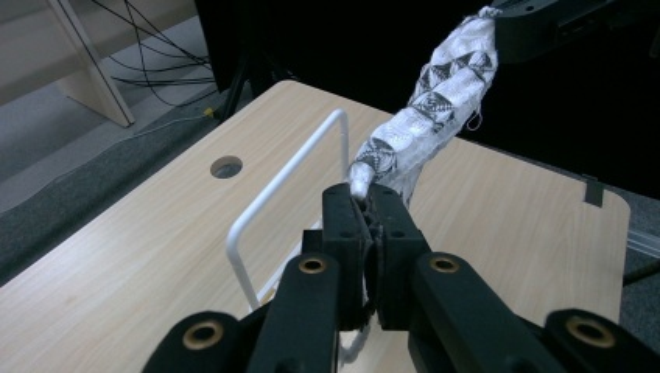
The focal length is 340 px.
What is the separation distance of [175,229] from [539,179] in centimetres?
50.8

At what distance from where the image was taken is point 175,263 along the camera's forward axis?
405 millimetres

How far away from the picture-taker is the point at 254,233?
43.0 cm

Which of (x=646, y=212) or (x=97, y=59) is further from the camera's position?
(x=97, y=59)

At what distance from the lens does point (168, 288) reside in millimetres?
384

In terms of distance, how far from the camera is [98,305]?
1.219ft

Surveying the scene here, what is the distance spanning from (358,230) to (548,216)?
17.84 inches

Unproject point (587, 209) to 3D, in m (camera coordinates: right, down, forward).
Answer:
(0.344, 0.031, 0.443)

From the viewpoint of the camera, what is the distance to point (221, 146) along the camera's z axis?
0.543m

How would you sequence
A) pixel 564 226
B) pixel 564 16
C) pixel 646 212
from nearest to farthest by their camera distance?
1. pixel 564 16
2. pixel 564 226
3. pixel 646 212

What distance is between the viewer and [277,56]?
1.432 m

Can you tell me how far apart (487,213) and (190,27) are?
7.853ft

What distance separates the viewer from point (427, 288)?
6.3 centimetres

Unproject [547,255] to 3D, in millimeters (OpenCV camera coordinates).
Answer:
(263, 84, 401)

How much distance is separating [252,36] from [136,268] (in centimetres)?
115.4

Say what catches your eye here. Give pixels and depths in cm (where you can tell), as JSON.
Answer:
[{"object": "cloth", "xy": [424, 117], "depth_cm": 13.1}, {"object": "white wire rack", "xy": [273, 187]}]

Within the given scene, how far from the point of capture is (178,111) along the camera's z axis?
165.8cm

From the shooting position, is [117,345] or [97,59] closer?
[117,345]
